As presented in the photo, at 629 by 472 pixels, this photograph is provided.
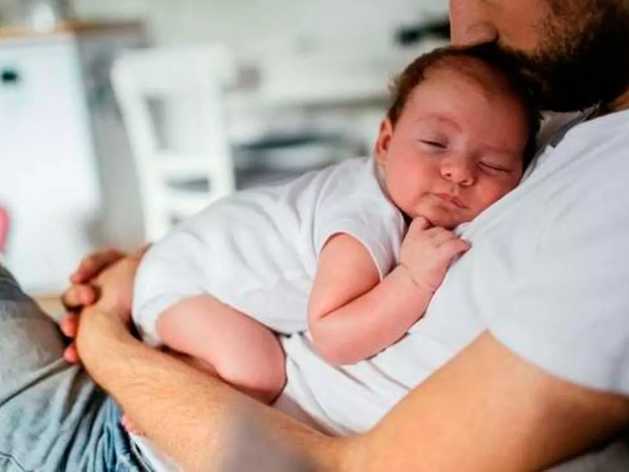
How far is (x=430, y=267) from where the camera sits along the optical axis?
66 cm

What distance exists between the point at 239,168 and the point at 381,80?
536 millimetres

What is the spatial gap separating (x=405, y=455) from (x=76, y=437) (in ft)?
1.16

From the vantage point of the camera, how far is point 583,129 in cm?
66

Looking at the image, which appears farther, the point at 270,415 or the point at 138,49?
the point at 138,49

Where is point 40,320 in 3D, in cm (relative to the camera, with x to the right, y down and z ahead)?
(-27, 8, 89)

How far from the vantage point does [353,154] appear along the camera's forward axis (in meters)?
2.82

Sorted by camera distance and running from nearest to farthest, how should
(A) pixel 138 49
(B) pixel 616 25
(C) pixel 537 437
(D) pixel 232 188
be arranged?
(C) pixel 537 437 → (B) pixel 616 25 → (D) pixel 232 188 → (A) pixel 138 49

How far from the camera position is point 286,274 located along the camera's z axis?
2.59ft

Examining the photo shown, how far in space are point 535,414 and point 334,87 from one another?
2.31 metres

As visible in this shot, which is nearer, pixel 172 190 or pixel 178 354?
pixel 178 354

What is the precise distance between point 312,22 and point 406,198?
2681mm

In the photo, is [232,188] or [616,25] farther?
[232,188]

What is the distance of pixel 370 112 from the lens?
296cm

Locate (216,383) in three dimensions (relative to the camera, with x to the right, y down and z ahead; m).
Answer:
(-0.08, 0.12, 0.74)

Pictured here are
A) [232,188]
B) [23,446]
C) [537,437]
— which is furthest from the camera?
[232,188]

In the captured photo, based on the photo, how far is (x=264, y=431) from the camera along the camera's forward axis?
67 centimetres

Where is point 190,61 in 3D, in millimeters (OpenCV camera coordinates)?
(-370, -520, 2675)

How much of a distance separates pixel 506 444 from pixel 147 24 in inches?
119

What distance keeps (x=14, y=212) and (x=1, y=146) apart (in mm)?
217

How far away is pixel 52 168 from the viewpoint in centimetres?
285

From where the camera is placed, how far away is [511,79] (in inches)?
28.9

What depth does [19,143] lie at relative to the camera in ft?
9.18
